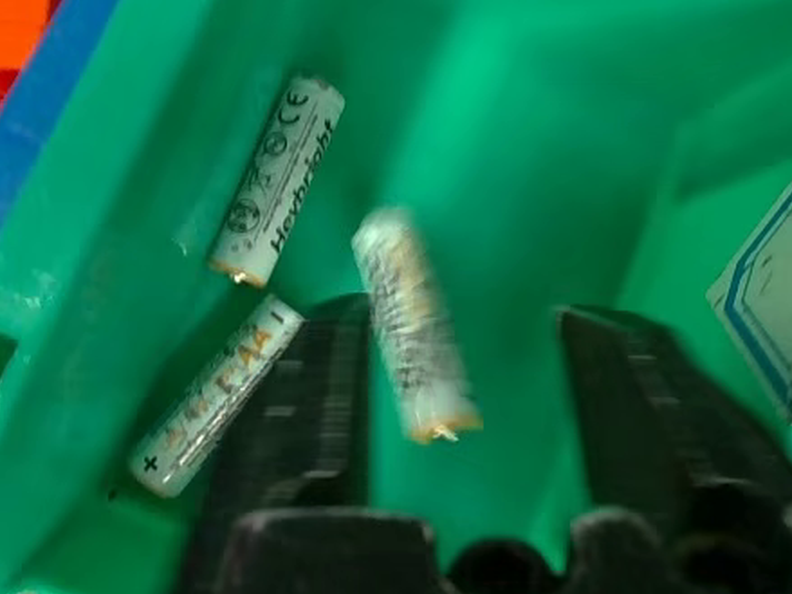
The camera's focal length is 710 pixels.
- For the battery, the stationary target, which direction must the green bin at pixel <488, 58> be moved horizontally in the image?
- Left.
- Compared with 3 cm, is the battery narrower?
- Yes.
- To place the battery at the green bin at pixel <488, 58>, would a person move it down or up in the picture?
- Up.
